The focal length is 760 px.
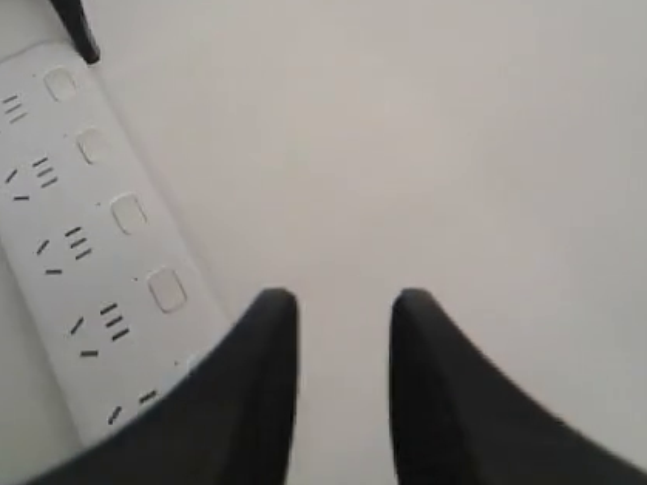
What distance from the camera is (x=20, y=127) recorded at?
0.37m

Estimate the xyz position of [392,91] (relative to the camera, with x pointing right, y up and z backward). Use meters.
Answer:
(0.037, 0.079, -0.395)

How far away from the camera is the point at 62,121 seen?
37.0 centimetres

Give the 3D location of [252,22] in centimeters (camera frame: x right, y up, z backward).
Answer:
(-4.0, 12.3, -41.9)

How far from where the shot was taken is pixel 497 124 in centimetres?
38.2

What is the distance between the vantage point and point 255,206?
37.5 centimetres

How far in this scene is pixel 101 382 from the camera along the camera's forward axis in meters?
0.32

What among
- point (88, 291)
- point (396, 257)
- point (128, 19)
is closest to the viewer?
point (88, 291)

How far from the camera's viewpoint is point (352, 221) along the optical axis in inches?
14.50

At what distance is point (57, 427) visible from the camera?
0.34 m

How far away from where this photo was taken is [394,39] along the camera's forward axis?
40.7 cm

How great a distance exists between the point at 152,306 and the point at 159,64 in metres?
0.15

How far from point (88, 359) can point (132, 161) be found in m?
0.09

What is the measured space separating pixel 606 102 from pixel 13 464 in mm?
323

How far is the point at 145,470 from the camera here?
0.227 feet

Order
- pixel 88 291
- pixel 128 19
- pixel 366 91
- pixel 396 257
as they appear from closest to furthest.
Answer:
pixel 88 291 < pixel 396 257 < pixel 366 91 < pixel 128 19

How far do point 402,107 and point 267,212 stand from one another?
90mm

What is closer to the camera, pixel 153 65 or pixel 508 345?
pixel 508 345

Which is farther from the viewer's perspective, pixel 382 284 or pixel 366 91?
pixel 366 91

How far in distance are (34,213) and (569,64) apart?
0.28m

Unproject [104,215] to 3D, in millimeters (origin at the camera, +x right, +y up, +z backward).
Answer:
(-100, 13, -349)

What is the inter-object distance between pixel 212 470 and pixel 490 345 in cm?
28.7
